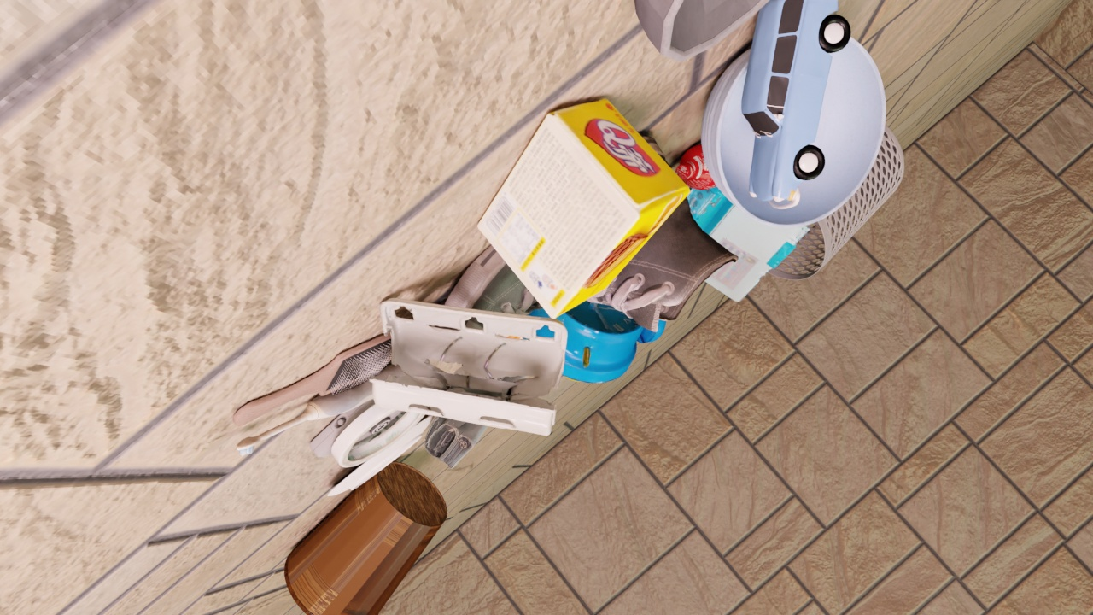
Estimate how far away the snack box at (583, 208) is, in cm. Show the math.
Edges: (510, 267), (645, 139)
Physical size across the view ~ 11.6 cm
Size in the image = sqrt((645 - 510)**2 + (267 - 139)**2) = 186 px
Focal length ~ 780 px
Distance = focal length * physical size / size in the image = 780 * 11.6 / 186 = 48.6 cm
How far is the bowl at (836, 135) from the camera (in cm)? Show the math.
Edges: (749, 50), (749, 213)
Physical size across the view ~ 13.0 cm
Size in the image = 213 - 50 = 163 px
Distance = focal length * physical size / size in the image = 780 * 13.0 / 163 = 62.2 cm
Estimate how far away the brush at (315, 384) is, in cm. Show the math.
Edges: (235, 424), (390, 345)
Physical size across the view ~ 12.0 cm
Size in the image = sqrt((390 - 235)**2 + (424 - 345)**2) = 174 px
Distance = focal length * physical size / size in the image = 780 * 12.0 / 174 = 53.8 cm
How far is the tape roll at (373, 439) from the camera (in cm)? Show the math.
Edges: (342, 466), (421, 414)
Physical size across the view ~ 8.1 cm
Size in the image = sqrt((421 - 342)**2 + (466 - 414)**2) = 95 px
Distance = focal length * physical size / size in the image = 780 * 8.1 / 95 = 66.5 cm
